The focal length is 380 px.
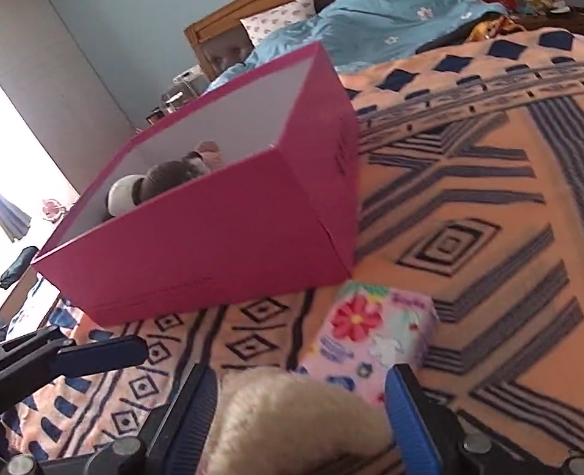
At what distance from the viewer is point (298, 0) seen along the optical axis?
1773 mm

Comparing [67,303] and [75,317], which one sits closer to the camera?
[75,317]

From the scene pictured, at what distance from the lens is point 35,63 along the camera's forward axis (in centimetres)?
206.8

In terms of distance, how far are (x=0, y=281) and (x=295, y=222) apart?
2548 mm

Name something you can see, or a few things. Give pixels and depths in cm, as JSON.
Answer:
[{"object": "blue quilt", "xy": [376, 17], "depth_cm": 143.4}, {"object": "pink box", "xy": [217, 237], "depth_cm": 23.7}, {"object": "plush toy", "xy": [296, 414], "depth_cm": 13.6}]

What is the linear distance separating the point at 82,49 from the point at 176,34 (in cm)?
93.0

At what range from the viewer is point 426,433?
0.07 m

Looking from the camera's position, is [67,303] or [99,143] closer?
[67,303]

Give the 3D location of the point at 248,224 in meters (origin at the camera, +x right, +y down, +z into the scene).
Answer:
(-0.026, -0.008, 0.225)

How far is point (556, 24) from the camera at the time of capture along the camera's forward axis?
1232mm

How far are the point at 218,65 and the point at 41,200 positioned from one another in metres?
1.57

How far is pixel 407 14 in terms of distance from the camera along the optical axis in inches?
53.95

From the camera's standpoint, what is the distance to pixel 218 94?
414 millimetres

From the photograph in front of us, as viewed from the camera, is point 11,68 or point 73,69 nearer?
point 11,68

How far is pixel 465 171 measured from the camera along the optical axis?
26.8 centimetres

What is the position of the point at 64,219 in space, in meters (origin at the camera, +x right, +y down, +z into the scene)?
(-0.250, -0.026, 0.360)

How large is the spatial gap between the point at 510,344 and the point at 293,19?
204.9 cm

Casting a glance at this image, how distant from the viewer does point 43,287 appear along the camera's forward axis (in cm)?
57.9
